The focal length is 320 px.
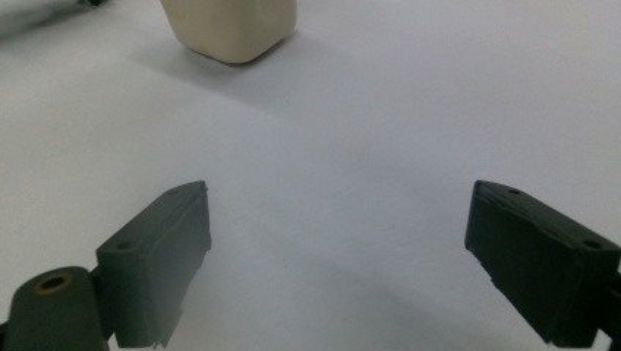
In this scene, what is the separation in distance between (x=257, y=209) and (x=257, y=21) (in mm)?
135

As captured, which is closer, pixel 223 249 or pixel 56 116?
pixel 223 249

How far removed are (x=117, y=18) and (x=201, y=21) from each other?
145 millimetres

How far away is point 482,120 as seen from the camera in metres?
0.194

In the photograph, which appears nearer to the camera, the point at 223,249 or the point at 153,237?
the point at 153,237

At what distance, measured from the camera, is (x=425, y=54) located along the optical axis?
0.792 ft

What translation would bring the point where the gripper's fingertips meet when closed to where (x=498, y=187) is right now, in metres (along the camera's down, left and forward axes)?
(-0.005, -0.044, -0.024)

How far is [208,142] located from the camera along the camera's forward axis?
0.632 feet

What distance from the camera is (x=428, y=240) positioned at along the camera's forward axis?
0.147m

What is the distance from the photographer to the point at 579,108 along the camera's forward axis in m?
0.197

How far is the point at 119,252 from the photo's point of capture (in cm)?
6.1

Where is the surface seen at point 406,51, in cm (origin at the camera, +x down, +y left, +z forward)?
(-9.6, -7.5, 24.4)

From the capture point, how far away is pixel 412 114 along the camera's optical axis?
0.200 metres

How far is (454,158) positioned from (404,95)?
59mm

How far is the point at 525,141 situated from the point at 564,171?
0.085ft

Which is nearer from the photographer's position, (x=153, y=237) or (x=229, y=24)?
(x=153, y=237)

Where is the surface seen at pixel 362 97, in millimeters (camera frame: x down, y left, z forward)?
(-53, -36, 213)

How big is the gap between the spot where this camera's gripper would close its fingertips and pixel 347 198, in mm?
53

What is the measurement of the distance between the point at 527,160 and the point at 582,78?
0.321ft

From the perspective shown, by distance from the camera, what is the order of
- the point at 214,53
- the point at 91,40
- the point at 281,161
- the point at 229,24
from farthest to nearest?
the point at 91,40 → the point at 214,53 → the point at 229,24 → the point at 281,161

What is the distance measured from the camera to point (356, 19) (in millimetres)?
278

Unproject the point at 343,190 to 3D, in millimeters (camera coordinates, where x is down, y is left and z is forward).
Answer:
(8, -18, 167)

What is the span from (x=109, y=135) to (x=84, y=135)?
0.054 ft

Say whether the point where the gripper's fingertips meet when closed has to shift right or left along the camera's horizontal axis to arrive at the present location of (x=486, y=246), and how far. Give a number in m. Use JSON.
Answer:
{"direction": "right", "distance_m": 0.041}

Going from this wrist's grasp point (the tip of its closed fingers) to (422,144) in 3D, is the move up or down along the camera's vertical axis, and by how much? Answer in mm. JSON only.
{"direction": "up", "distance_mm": 27}

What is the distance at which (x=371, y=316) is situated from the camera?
128 millimetres

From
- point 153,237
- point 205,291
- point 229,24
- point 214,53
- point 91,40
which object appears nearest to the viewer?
point 153,237
